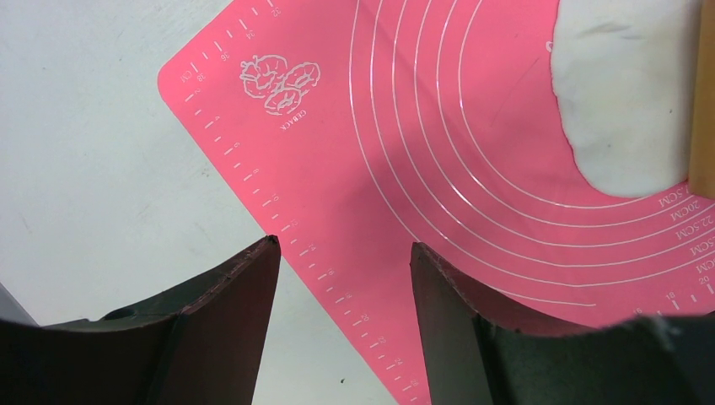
To place the dough at the rolling pin, would a person move it down or up in the picture? down
For avoiding the rolling pin, which lateral direction is correct for the gripper? left
Moving 0.9 inches along the pointing direction, do the gripper's fingertips undershoot the rolling pin? True or false? true
Which direction, right or left, takes the gripper closer to the dough? right
